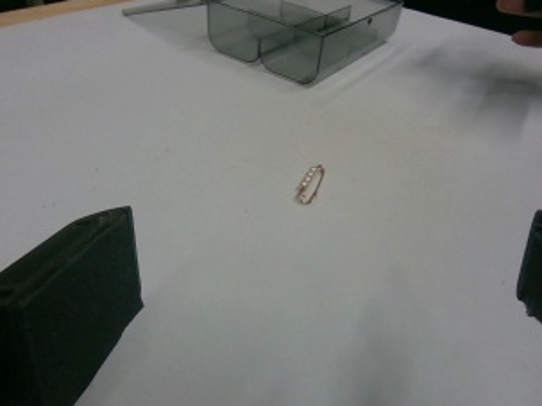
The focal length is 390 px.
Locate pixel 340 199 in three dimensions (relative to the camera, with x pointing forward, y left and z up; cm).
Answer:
(23.2, -4.2, 0.2)

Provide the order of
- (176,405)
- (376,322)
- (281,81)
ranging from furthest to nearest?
1. (281,81)
2. (376,322)
3. (176,405)

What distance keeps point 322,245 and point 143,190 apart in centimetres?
10.5

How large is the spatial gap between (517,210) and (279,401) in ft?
0.639

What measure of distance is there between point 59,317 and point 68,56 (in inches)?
13.56

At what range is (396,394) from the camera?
0.482 feet

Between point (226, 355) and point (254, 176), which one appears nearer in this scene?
point (226, 355)

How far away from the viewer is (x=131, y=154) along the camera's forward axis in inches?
9.73

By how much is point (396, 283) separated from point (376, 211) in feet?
0.170

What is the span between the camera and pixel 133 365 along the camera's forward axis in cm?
14.8

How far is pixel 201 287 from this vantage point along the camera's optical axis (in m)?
0.177

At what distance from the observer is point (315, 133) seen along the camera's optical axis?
0.285m

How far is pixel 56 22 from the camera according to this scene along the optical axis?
39.7 cm

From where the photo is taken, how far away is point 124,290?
82 millimetres

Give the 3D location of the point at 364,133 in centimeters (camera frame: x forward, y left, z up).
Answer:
(29.1, -7.1, 5.3)

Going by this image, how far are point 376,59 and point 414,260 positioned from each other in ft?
0.912

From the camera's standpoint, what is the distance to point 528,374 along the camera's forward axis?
0.157 meters

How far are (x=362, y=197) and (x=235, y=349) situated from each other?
122 millimetres

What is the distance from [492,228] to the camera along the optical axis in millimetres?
224

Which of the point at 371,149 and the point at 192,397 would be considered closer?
the point at 192,397

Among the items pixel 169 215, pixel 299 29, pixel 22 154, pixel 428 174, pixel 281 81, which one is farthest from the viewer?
pixel 281 81

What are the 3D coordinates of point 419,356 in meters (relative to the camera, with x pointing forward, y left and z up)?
(0.160, -0.063, -0.065)
